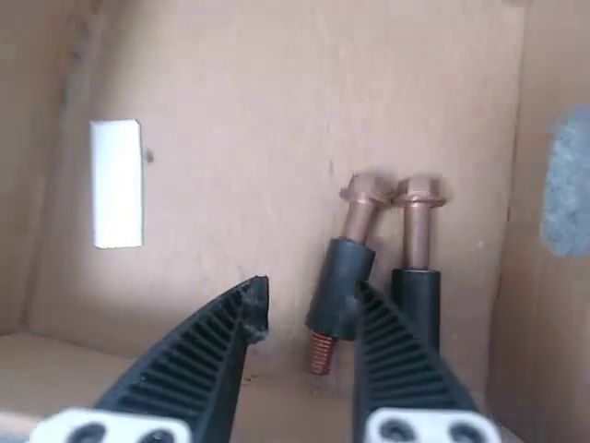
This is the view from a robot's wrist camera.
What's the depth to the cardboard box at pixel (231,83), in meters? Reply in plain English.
In this image, the depth of the cardboard box at pixel (231,83) is roughly 0.176 m.
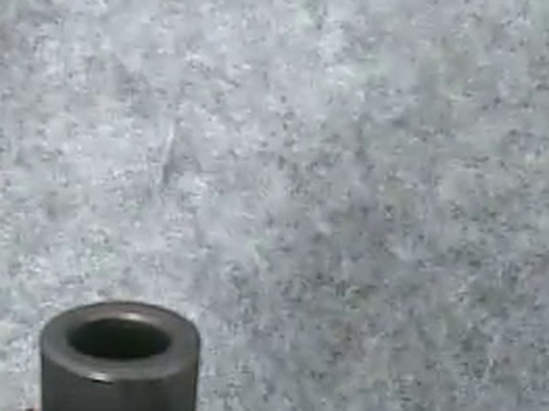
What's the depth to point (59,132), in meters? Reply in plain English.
In this image, the depth of point (59,132) is roughly 0.238 m.
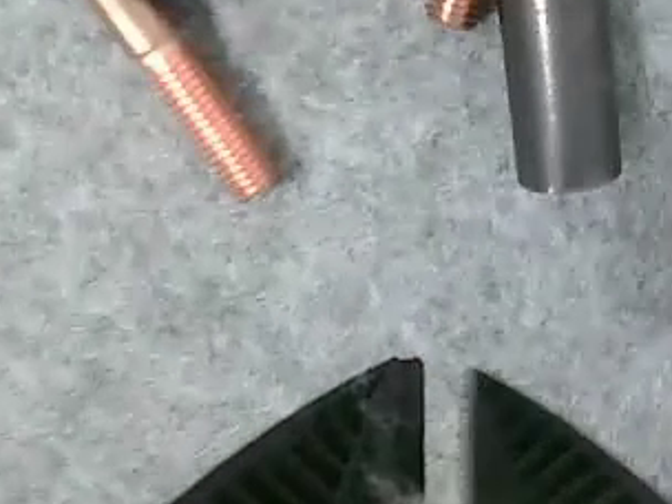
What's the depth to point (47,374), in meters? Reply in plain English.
In this image, the depth of point (47,374) is roughly 0.197 m.
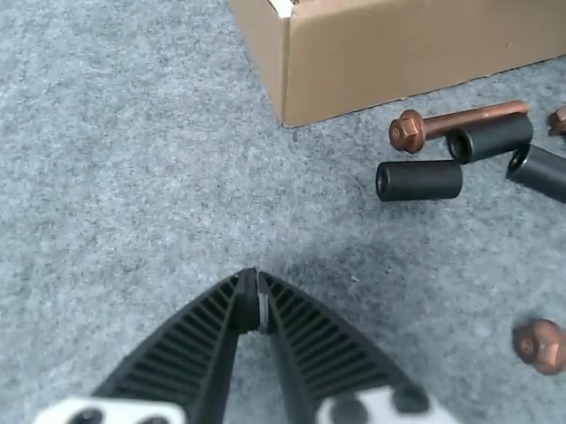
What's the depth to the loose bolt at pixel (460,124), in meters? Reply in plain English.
In this image, the depth of the loose bolt at pixel (460,124) is roughly 0.196 m.
